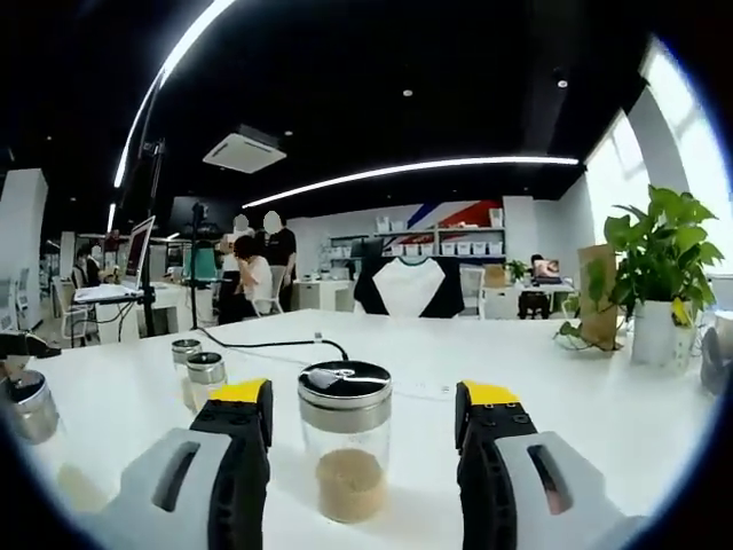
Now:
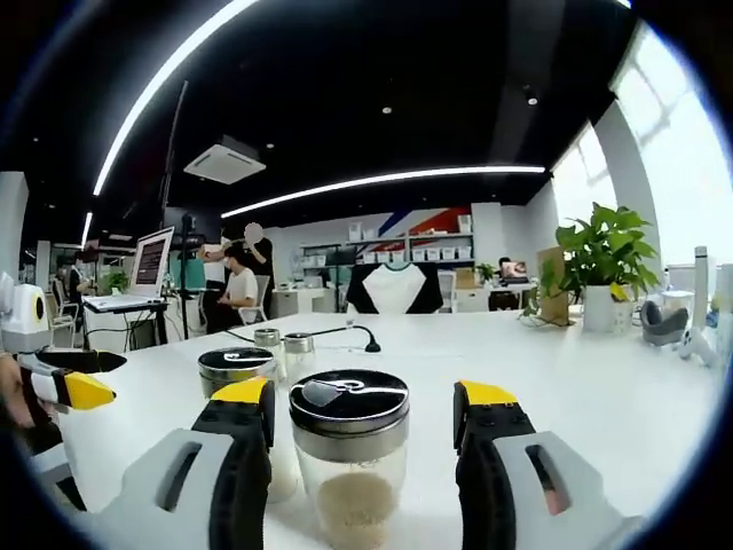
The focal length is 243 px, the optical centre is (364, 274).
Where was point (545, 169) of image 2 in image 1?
[579, 161]
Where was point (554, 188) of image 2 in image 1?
[588, 182]
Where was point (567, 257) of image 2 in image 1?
[619, 258]
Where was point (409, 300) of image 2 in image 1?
[425, 301]
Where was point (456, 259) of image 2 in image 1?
[487, 254]
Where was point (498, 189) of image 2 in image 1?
[531, 182]
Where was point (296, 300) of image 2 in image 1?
[317, 292]
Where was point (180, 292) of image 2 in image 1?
[190, 282]
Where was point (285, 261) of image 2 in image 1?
[312, 252]
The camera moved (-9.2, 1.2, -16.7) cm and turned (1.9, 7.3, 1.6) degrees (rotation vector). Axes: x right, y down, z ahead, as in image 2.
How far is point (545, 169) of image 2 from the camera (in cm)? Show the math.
In image 1: (579, 161)
Lens distortion: too large to triangulate
Depth by eye ≈ 285.1 cm
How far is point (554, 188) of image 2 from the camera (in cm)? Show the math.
In image 1: (588, 182)
Lens distortion: too large to triangulate
Depth by eye ≈ 286.2 cm
